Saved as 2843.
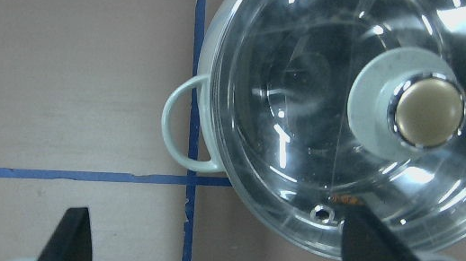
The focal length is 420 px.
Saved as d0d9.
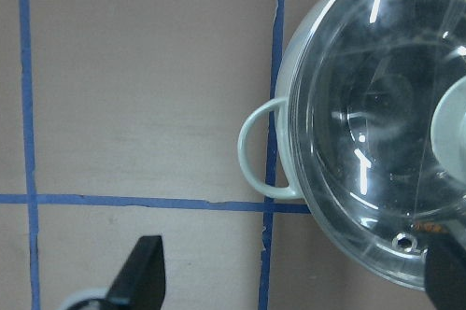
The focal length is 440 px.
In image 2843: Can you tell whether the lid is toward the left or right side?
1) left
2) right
2
